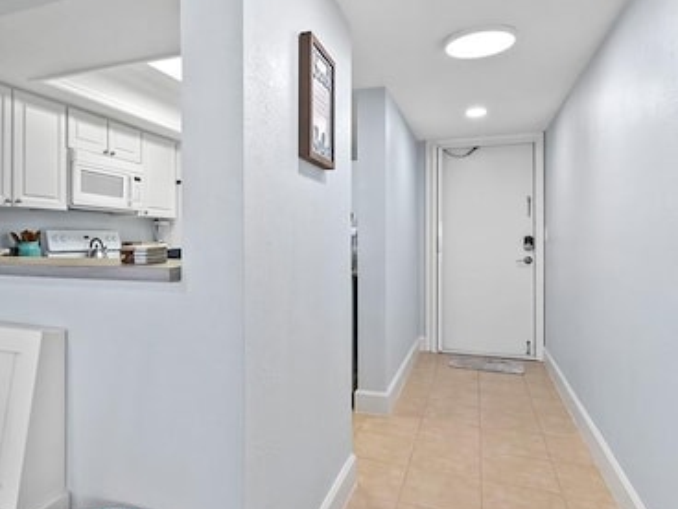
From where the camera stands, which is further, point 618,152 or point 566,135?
point 566,135

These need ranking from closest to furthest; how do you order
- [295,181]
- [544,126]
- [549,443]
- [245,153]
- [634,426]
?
[245,153]
[295,181]
[634,426]
[549,443]
[544,126]

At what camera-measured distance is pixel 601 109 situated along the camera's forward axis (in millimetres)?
2224

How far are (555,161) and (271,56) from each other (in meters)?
2.95

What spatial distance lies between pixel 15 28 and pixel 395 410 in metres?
2.95

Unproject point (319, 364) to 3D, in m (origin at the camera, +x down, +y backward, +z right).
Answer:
(0.39, -1.68, -0.08)

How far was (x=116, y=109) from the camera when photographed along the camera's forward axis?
322 cm

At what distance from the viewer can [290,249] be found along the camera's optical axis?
4.52ft

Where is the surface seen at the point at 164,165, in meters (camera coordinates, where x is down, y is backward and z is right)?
(-0.83, -4.09, -1.61)

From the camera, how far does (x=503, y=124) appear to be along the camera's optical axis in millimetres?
3786

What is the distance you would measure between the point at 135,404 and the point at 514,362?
367 centimetres

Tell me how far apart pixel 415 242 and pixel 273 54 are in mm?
3102

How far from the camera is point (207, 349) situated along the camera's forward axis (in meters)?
1.14

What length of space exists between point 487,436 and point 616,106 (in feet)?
6.00

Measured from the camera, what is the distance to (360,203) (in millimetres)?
2953

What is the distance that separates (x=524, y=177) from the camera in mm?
4246

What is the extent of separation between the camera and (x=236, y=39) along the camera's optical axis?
1.08 m

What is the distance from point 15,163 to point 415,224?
3.11 m

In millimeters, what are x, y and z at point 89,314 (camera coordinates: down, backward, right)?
(165, -1270, -709)

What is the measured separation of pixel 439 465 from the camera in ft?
7.59

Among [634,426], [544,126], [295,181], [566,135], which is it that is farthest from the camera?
[544,126]

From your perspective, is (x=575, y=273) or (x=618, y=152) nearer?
(x=618, y=152)

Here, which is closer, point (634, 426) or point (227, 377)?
point (227, 377)
